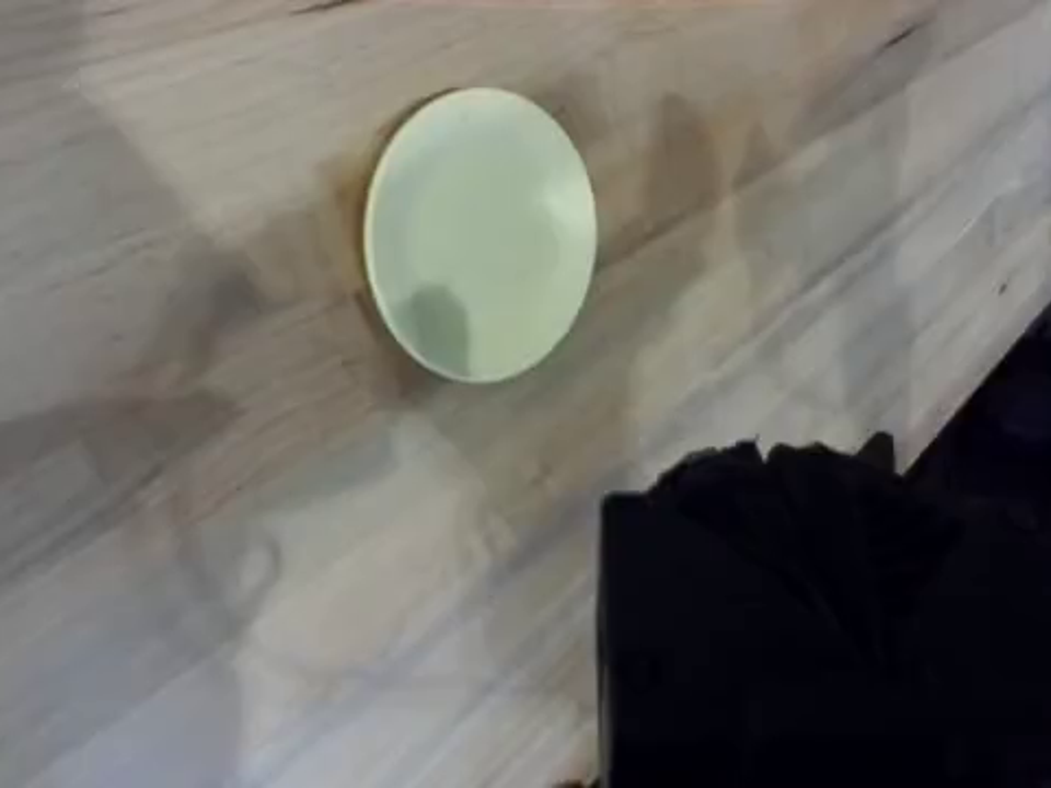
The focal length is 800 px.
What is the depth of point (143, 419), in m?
0.249
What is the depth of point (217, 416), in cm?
26.6
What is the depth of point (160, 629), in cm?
26.6
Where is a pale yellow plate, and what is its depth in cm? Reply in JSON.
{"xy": [482, 206], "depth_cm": 32.2}
